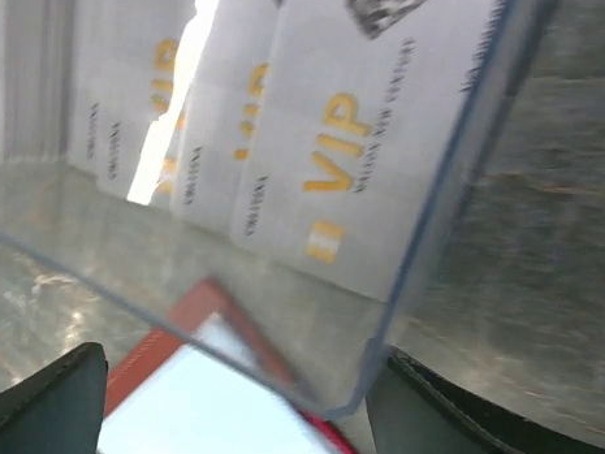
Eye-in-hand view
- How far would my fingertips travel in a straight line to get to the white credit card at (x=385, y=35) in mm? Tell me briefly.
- Around 88 millimeters, I'd say.
